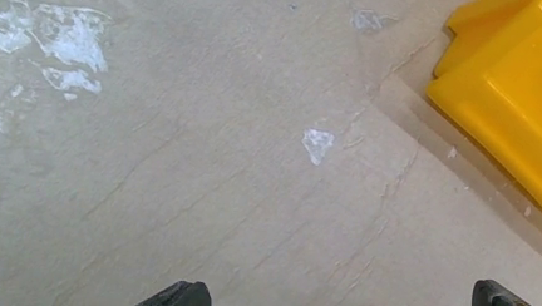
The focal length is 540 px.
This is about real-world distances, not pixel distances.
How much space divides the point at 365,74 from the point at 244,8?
0.224 ft

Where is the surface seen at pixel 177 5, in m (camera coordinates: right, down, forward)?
(-0.038, -0.062, 0.245)

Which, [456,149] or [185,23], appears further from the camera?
[456,149]

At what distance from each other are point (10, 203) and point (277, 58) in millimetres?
126

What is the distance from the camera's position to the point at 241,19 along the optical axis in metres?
0.255

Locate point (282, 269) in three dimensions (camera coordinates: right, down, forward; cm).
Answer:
(0.6, 5.5, 25.6)

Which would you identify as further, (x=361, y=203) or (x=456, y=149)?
(x=456, y=149)

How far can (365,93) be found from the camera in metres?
0.277

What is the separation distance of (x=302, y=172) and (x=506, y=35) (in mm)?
113

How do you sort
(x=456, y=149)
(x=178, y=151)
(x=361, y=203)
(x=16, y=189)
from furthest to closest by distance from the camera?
(x=456, y=149) → (x=361, y=203) → (x=178, y=151) → (x=16, y=189)

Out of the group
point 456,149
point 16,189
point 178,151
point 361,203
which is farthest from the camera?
point 456,149

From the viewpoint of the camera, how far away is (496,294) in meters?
0.118

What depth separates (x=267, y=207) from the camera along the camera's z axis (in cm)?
25.5

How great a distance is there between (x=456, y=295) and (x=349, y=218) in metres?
0.085

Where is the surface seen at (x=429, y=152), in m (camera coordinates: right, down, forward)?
(0.088, -0.001, 0.289)

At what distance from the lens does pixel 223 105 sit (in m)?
0.250

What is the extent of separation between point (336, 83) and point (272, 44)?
3.7cm

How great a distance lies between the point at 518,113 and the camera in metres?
0.255

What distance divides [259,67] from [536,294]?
0.223m

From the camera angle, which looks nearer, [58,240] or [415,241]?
[58,240]

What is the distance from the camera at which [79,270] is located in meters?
0.226

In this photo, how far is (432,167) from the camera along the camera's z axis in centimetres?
29.0

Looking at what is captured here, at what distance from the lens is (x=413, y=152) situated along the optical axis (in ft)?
0.937
